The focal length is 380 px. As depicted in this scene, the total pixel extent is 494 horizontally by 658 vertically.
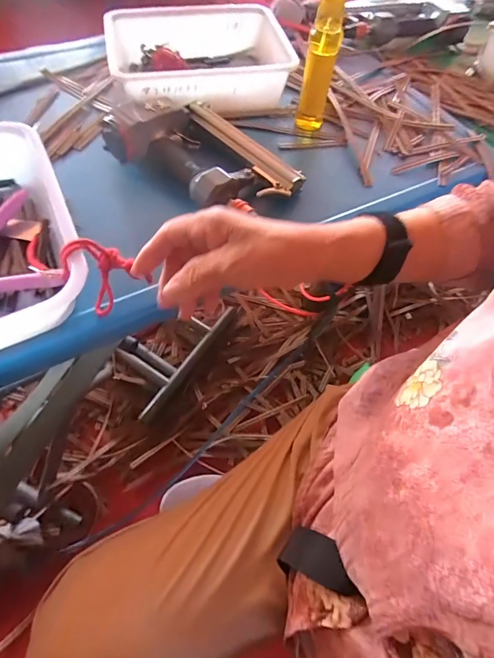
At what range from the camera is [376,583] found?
24.7 centimetres

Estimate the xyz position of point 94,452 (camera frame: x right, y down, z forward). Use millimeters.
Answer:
(-300, 238, 788)

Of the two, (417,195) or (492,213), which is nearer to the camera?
(492,213)

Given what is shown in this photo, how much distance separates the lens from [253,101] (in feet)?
1.825

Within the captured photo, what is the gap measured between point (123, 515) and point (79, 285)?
572 mm

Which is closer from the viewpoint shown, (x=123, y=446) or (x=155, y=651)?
(x=155, y=651)

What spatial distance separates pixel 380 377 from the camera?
370 millimetres

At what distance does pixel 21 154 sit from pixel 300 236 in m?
0.384

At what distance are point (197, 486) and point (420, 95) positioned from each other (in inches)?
32.45

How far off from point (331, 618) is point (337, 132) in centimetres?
59.1

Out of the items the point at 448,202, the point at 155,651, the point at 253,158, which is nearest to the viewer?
the point at 448,202

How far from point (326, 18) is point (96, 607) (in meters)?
0.684

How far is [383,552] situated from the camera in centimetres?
23.9

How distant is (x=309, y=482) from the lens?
1.265ft

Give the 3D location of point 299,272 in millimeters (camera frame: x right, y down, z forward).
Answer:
(39, -45, 288)

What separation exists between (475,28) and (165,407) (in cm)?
102.0

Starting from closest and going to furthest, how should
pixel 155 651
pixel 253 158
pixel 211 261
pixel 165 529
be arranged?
pixel 211 261 → pixel 155 651 → pixel 165 529 → pixel 253 158

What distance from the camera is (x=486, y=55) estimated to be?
689 millimetres

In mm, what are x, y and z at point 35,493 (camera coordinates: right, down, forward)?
(-386, 295, 740)

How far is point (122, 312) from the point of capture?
40.7 cm

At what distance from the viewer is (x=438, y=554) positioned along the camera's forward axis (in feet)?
0.653

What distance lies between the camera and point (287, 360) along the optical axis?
903mm

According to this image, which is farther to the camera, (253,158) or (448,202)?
(253,158)
